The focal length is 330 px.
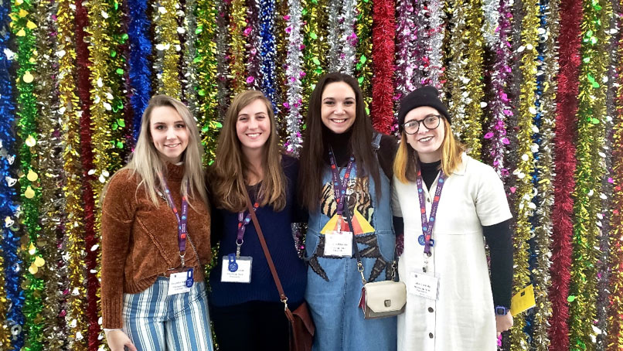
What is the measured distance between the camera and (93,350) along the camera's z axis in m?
2.12

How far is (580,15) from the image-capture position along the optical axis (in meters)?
2.33

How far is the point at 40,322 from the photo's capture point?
2.04 m

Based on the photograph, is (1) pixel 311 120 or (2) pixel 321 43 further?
(2) pixel 321 43

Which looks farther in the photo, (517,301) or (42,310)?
(42,310)

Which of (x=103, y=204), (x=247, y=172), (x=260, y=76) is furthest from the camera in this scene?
(x=260, y=76)

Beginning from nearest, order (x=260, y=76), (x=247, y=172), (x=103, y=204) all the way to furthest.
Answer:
(x=103, y=204), (x=247, y=172), (x=260, y=76)

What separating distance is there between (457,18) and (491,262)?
1695 millimetres

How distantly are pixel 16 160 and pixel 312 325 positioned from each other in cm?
205

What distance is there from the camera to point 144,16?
7.00 feet

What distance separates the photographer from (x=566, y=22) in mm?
2342

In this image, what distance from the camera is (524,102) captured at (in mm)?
2330

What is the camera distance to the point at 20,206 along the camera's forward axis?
6.61ft

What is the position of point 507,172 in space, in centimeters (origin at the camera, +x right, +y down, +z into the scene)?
(140, -2, 233)

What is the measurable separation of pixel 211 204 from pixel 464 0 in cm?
221

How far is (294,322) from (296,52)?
1.71 m

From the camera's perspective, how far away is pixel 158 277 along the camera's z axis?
151 centimetres

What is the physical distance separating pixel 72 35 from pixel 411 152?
7.17ft

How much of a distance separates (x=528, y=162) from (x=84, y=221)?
303 centimetres

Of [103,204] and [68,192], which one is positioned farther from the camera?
[68,192]

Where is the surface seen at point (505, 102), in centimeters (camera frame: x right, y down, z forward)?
(137, -52, 231)

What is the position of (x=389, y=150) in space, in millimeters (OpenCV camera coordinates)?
(438, -142, 1849)

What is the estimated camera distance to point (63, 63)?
6.69 ft
